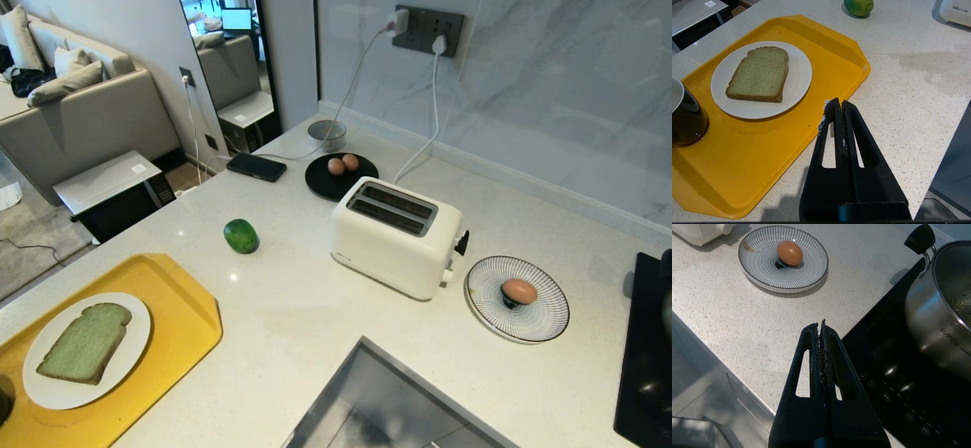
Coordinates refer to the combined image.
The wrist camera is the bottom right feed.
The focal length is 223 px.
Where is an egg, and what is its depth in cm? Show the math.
Position in the image: (789, 253)
Edge pixels: (780, 243), (800, 263)
Apparent span = √((800 - 780)² + (263 - 243)²) = 28 px
Real span ≈ 5.7 cm
Distance = focal length × real span / apparent span = 223 × 5.7 / 28 = 45.4 cm
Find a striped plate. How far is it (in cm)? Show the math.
Position in the image: (758, 266)
Edge pixels: (739, 259), (828, 259)
Apparent span = 828 - 739 = 89 px
Real span ≈ 18.3 cm
Distance = focal length × real span / apparent span = 223 × 18.3 / 89 = 45.9 cm
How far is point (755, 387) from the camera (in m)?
0.335
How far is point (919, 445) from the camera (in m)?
0.313
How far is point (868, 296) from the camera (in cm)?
46.1
